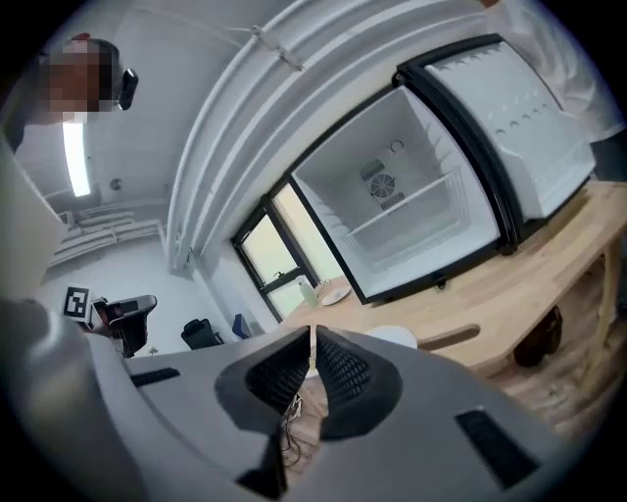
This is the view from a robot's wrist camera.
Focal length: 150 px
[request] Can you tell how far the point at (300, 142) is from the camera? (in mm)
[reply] 1012
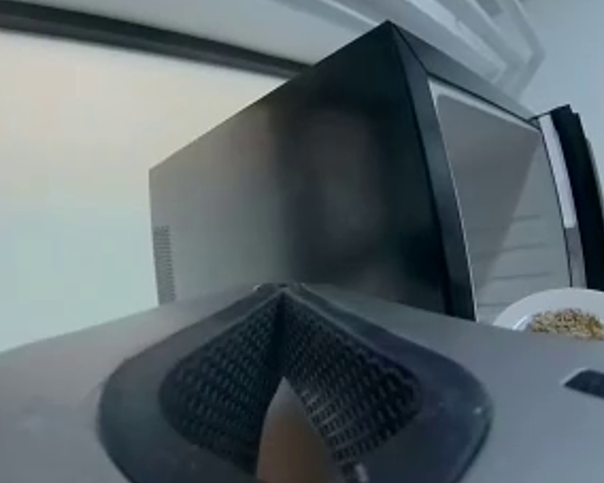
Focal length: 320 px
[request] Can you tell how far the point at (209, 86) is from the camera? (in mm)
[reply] 974
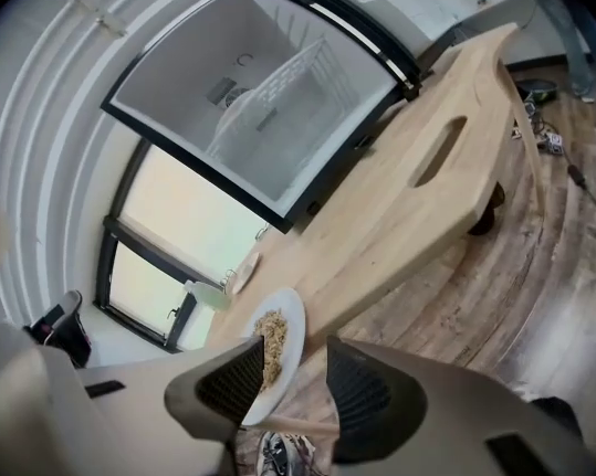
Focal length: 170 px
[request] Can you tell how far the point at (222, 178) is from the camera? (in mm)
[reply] 245
